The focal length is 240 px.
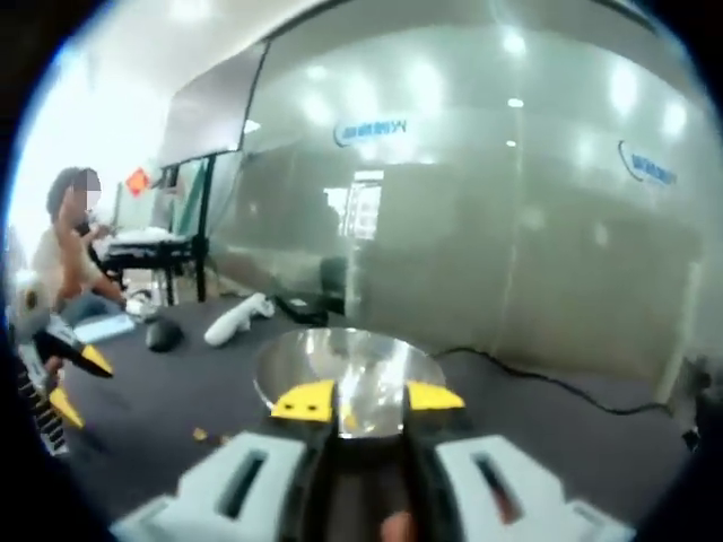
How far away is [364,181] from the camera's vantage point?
0.61 metres

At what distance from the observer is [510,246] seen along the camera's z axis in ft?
1.46

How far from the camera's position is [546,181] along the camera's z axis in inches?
14.92

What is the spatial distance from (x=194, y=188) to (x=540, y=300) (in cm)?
100.2

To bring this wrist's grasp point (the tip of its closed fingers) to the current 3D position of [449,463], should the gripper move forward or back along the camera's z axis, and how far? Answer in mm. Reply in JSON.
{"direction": "back", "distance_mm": 81}

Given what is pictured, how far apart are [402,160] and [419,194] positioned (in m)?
0.10

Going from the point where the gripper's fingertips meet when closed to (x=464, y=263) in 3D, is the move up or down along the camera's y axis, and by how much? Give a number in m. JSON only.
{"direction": "up", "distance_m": 0.076}

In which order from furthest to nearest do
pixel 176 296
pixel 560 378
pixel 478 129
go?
pixel 176 296 > pixel 478 129 > pixel 560 378

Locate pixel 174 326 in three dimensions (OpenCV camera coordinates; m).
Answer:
(-0.383, 0.106, 0.338)

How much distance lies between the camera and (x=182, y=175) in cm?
90.6

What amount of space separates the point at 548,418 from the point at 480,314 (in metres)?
0.29

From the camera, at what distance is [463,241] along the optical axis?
501 millimetres

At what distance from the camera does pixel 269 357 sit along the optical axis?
9.22 inches

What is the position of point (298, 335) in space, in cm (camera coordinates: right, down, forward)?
(-9.2, 8.1, 28.8)

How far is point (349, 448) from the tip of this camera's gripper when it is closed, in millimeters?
86

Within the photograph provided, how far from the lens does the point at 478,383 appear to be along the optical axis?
35.4 centimetres

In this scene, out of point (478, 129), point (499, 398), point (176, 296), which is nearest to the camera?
point (499, 398)

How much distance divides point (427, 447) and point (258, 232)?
960mm

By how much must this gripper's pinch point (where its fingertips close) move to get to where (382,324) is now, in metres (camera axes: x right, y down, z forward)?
(0.022, 0.088, 0.516)

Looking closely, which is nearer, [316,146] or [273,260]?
[316,146]

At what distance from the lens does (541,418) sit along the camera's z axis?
0.790 ft

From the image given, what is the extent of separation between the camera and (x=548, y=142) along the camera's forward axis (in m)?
0.36

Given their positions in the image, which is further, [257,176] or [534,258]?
[257,176]

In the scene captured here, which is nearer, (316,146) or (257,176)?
(316,146)

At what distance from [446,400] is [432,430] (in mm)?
21

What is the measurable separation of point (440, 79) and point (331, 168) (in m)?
0.42

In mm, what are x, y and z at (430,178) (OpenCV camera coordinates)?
(145, -224, 523)
